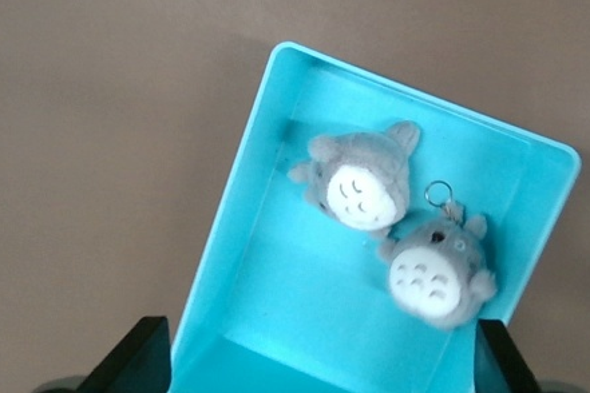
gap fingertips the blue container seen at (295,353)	39.9 centimetres
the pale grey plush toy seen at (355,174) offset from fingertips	1.0 centimetres to the right; 2.2 centimetres up; 25.9 centimetres forward
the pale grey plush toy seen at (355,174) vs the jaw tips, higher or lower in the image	higher
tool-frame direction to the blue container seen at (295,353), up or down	down
